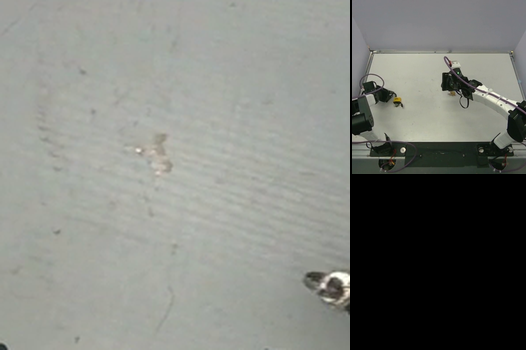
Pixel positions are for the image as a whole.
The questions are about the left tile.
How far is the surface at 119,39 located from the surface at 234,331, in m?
Approx. 0.125 m

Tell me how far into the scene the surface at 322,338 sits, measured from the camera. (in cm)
Approx. 28.4 cm

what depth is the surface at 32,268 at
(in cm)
Approx. 31.1 cm

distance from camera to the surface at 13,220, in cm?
Approx. 31.6 cm

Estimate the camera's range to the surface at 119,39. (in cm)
Approx. 31.7 cm

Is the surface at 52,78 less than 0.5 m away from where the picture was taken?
Yes

